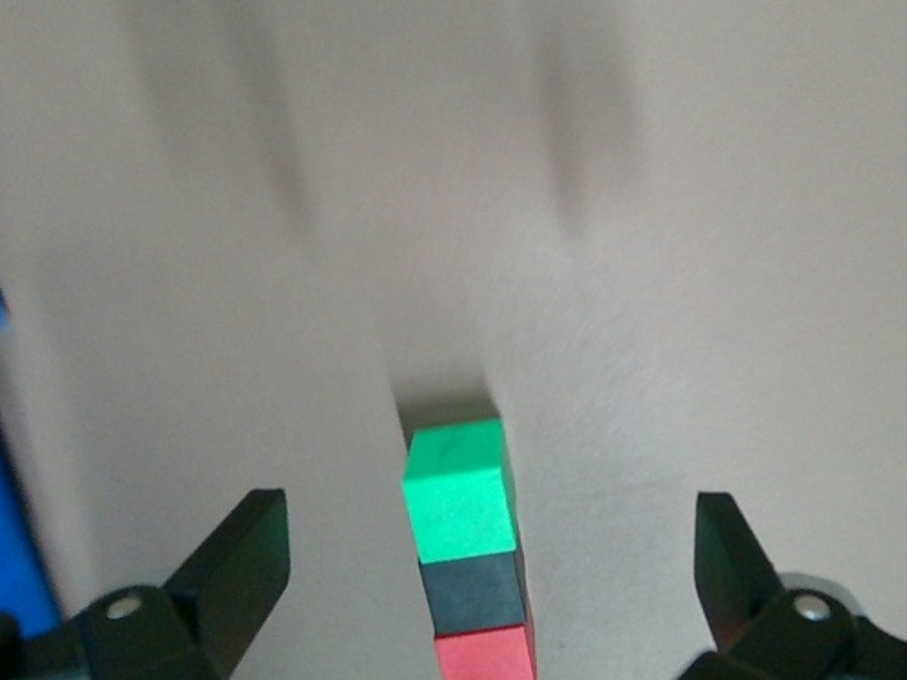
three-part gripper move to the red cube at <485, 661> (inches; count left and down and forward as positive): (0, 3, 3)
the green cube at <457, 476> horizontal side vs hand: left
the green cube at <457, 476> depth (from camera) (inches): 9
